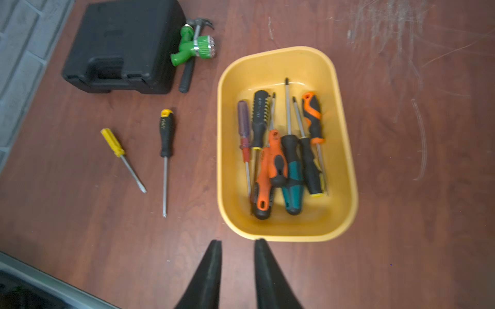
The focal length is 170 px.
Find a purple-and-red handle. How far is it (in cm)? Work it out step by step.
Location: (244, 126)
Edge pixels: (242, 100), (246, 161)
Apparent size = √((246 - 242)² + (161 - 100)²) = 61 px
Real size ≈ 10.1 cm
Distance from the camera = focal length · real size / apparent size = 170 · 10.1 / 61 = 28.1 cm
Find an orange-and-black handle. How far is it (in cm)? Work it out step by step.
Location: (311, 117)
Edge pixels: (309, 92), (315, 140)
Apparent size = √((315 - 309)² + (140 - 92)²) = 48 px
Real size ≈ 7.3 cm
Distance from the camera = focal length · real size / apparent size = 170 · 7.3 / 48 = 25.9 cm
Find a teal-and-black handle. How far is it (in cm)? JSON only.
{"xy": [291, 184], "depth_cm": 24.0}
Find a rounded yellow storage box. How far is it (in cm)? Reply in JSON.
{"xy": [345, 139], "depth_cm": 20.9}
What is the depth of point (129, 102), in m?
0.383
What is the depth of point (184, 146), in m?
0.330
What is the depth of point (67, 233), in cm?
33.9
